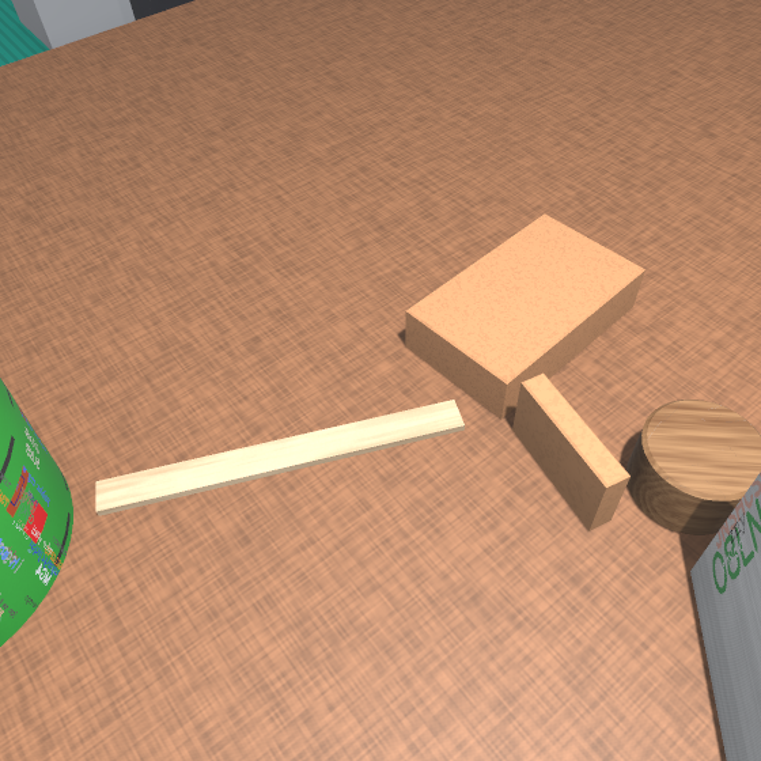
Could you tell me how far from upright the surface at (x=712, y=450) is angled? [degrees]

90°.

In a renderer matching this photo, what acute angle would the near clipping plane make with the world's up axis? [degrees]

51°.

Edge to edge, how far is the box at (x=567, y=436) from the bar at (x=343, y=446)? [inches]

0.8 inches.

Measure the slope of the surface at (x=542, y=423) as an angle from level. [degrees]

90°.

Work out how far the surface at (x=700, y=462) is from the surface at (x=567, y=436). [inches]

1.8 inches.

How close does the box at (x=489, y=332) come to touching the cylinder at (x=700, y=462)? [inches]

1.8 inches.

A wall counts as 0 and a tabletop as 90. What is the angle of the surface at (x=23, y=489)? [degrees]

2°.

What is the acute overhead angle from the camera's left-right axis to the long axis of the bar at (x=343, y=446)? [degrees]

14°.

